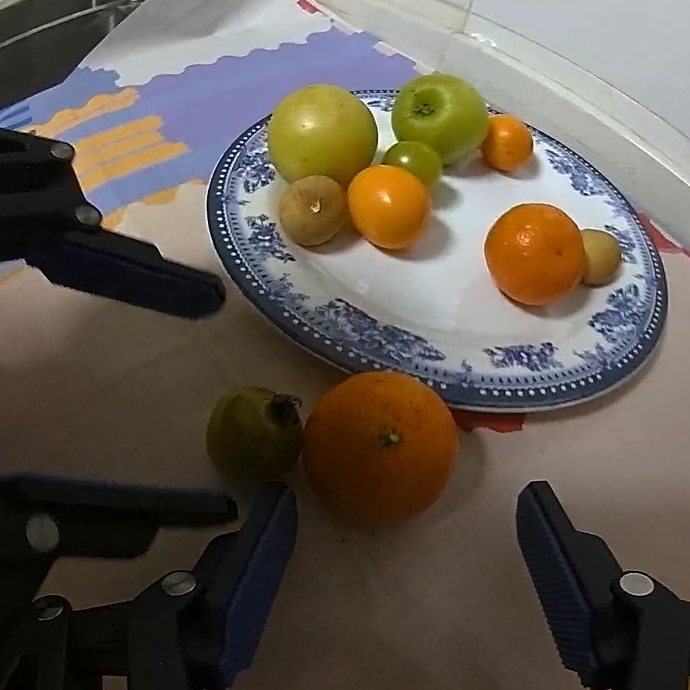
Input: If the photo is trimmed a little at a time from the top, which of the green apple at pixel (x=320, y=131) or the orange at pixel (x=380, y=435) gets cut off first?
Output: The green apple
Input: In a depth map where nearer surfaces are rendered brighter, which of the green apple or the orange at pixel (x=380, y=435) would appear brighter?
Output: The orange
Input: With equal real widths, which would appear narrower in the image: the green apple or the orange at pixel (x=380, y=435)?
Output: The green apple
